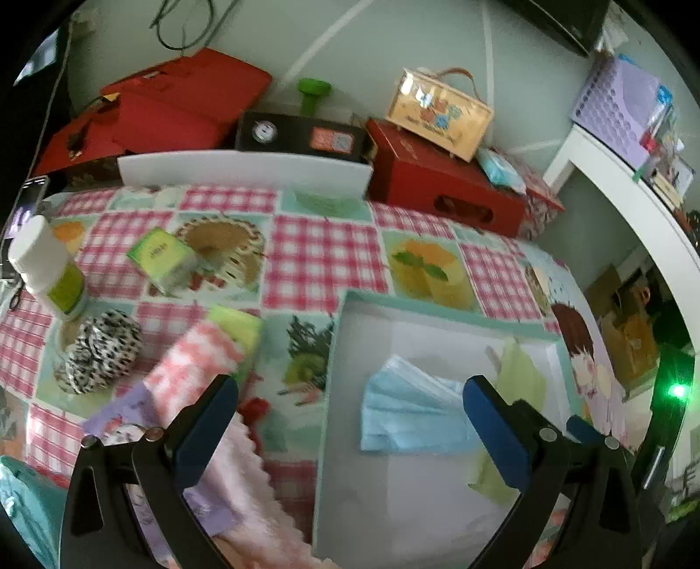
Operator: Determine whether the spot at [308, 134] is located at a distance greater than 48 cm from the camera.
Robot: no
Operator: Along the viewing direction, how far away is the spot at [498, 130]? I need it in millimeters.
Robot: 541
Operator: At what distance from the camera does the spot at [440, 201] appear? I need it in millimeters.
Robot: 436
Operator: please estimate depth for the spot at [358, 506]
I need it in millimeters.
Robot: 147
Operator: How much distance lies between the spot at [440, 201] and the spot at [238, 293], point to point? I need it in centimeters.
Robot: 37.7
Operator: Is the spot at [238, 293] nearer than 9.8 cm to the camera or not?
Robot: no
